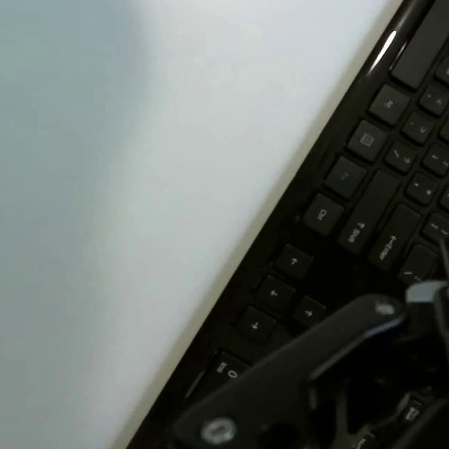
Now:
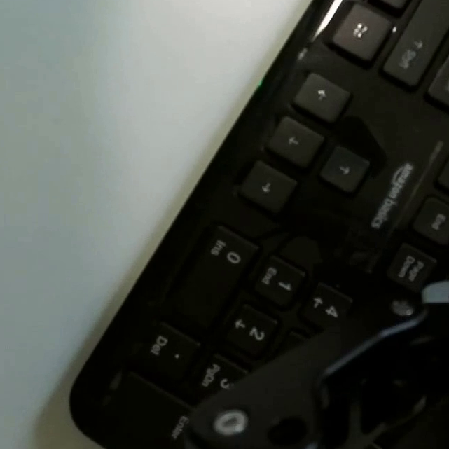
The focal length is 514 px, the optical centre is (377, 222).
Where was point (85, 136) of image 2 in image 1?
[122, 280]
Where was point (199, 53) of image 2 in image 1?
[204, 218]
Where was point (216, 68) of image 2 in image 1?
[217, 229]
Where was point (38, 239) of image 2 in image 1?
[89, 354]
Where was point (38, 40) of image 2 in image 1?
[86, 208]
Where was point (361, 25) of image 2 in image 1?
[322, 210]
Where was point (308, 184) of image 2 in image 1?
[283, 322]
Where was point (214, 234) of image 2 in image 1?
[219, 358]
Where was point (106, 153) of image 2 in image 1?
[137, 291]
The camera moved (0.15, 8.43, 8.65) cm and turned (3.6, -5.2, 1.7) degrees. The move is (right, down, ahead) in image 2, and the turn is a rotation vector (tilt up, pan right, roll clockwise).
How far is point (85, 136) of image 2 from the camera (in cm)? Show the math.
Same point in image 1: (122, 280)
Lens distortion: small
With the camera's turn undone = (122, 280) rotated by (-3.6, 5.2, -1.7) degrees = (178, 317)
Parallax in y = 317 - 136 = 181 px
Pixels from centre = 317 - 222 = 95 px
Depth = (focal length · move down - pixels from centre · move ahead) / parallax = (514 · 8.43 - 95 · 8.65) / 181 = (4333.02 - 821.75) / 181 = 3511.27 / 181 = 19.4 cm
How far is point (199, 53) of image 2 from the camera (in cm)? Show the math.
Same point in image 1: (204, 218)
Lens distortion: small
With the camera's turn undone = (204, 218) rotated by (-3.6, 5.2, -1.7) degrees = (255, 254)
Parallax in y = 254 - 53 = 201 px
Pixels from centre = 254 - 222 = 32 px
Depth = (focal length · move down - pixels from centre · move ahead) / parallax = (514 · 8.43 - 32 · 8.65) / 201 = (4333.02 - 276.8) / 201 = 4056.22 / 201 = 20.2 cm
